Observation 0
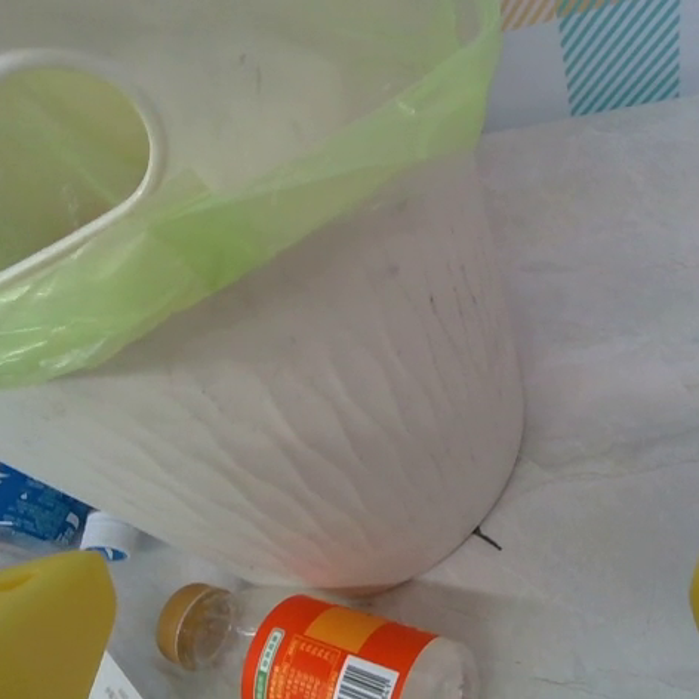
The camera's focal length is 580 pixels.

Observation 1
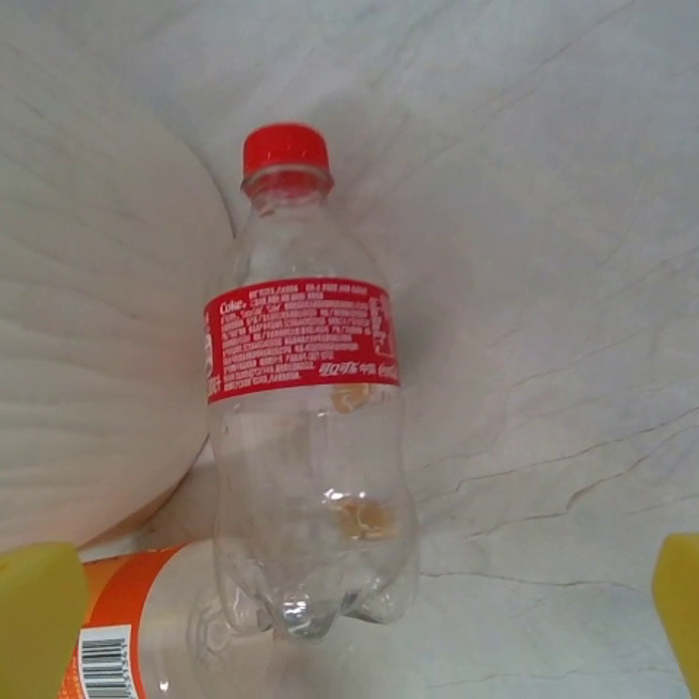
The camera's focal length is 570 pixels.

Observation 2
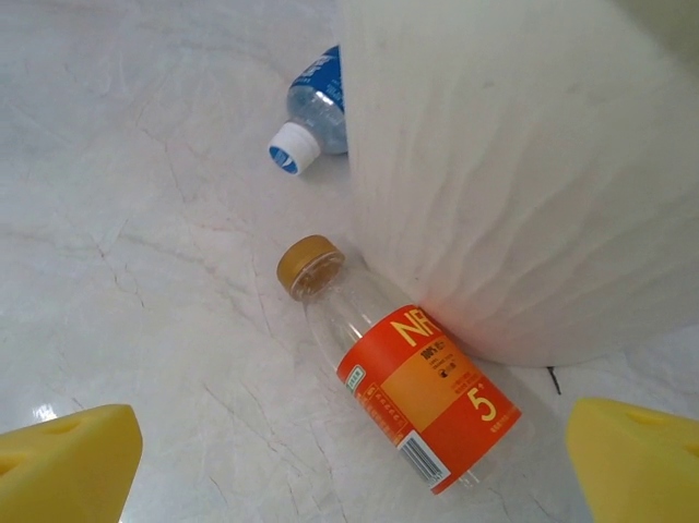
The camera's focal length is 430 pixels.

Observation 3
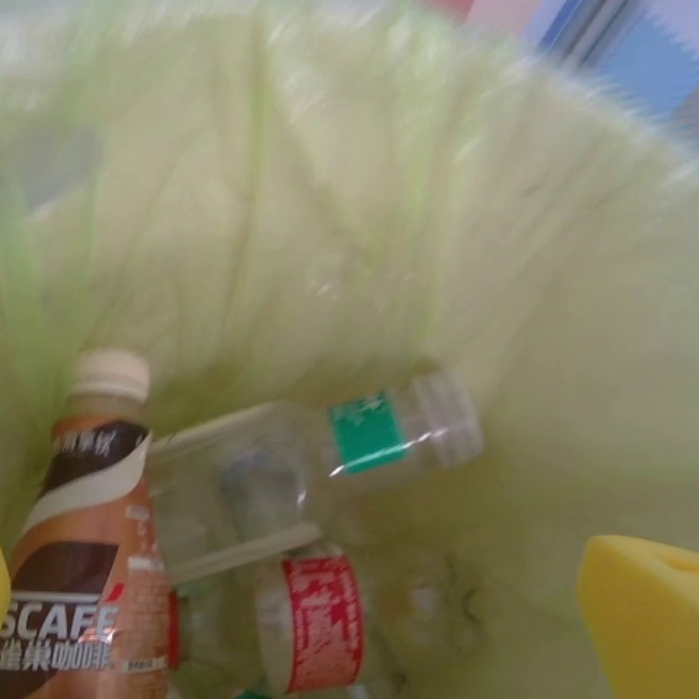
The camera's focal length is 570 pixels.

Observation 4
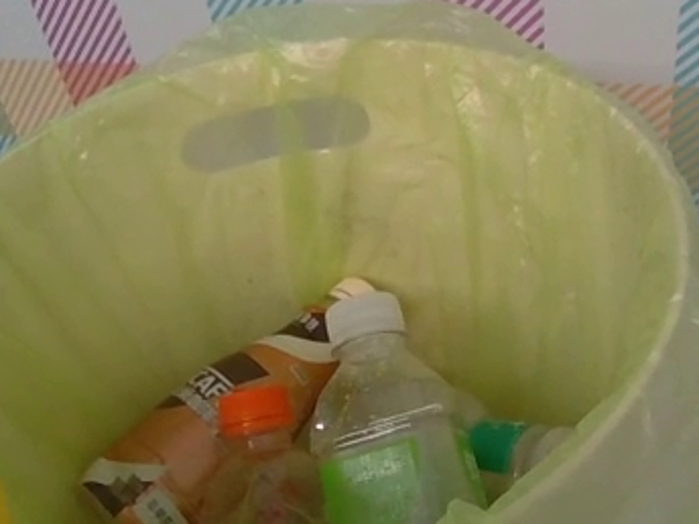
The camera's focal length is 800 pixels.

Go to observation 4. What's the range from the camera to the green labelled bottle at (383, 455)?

Roughly 29.4 centimeters.

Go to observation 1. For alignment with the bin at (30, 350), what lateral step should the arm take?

9.1 centimeters to the left or so.

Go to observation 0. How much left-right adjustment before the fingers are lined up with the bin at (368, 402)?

Approximately 0.9 centimeters to the left.

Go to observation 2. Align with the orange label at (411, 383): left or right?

Right, I think.

